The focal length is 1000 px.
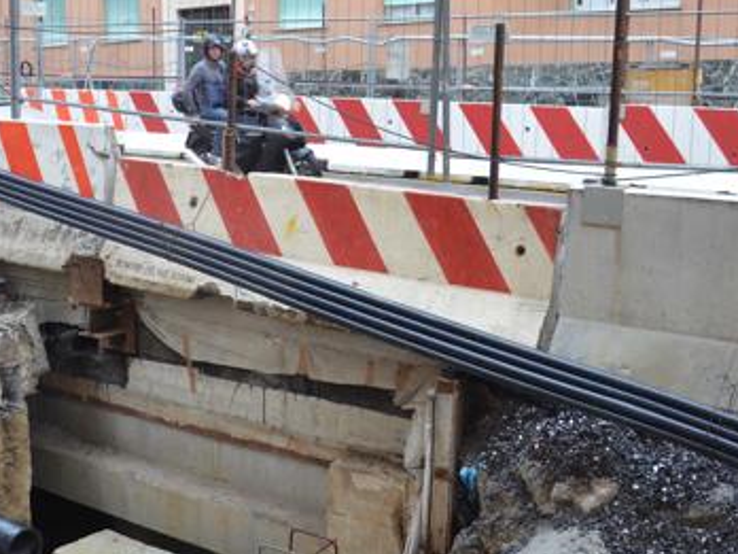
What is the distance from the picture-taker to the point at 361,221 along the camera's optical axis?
5321 millimetres

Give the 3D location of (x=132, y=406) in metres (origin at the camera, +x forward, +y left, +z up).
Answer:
(6.76, 1.61, -0.88)

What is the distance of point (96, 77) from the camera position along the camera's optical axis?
12.9m

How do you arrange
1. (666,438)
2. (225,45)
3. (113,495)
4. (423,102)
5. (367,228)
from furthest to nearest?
(423,102) > (225,45) > (113,495) > (367,228) > (666,438)

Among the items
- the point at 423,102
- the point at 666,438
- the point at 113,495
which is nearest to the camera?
the point at 666,438

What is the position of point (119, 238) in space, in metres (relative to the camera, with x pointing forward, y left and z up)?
(5.92, 1.50, 0.23)

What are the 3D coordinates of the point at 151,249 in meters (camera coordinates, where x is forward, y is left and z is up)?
(5.78, 1.27, 0.16)

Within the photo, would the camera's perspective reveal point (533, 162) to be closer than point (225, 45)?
Yes

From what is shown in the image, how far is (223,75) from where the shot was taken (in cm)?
848

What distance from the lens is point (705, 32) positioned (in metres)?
11.1

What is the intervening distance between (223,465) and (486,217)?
260 centimetres

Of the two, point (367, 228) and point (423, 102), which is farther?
point (423, 102)

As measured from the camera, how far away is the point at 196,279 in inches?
226

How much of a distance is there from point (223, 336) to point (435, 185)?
176 centimetres

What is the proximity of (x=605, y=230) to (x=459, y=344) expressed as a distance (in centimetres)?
83

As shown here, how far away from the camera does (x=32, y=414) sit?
7.34 metres

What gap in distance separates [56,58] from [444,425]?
35.6 feet

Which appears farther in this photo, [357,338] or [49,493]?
[49,493]

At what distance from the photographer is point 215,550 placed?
21.3ft

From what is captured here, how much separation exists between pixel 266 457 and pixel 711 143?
5.28 metres

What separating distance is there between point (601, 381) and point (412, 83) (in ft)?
23.8

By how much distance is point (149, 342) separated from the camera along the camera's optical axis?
6.51 meters

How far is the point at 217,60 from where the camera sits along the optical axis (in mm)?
8505
